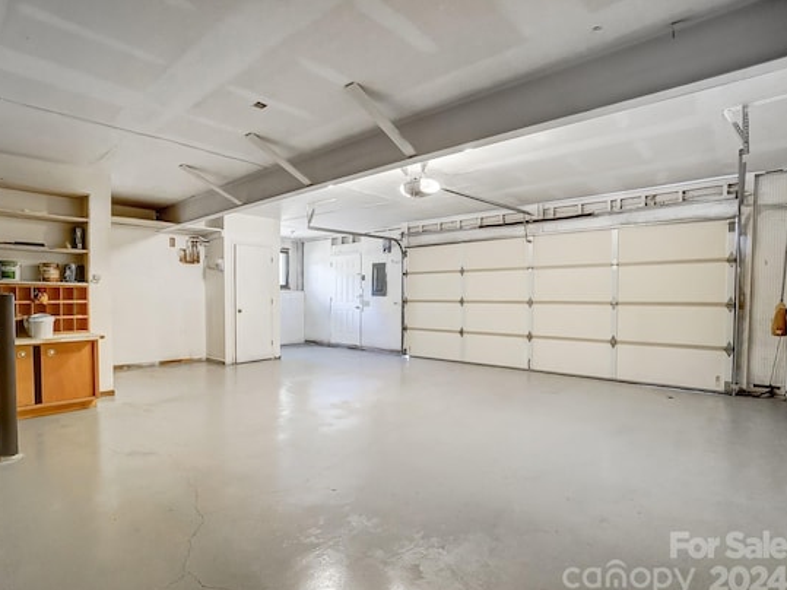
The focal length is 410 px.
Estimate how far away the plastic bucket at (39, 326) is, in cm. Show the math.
Endpoints: (24, 323), (54, 323)
Actual size: about 30.9 cm
Apparent size = 54 - 24 = 30 px
Distance from the camera = focal length * actual size / apparent size = 410 * 30.9 / 30 = 422.3 cm
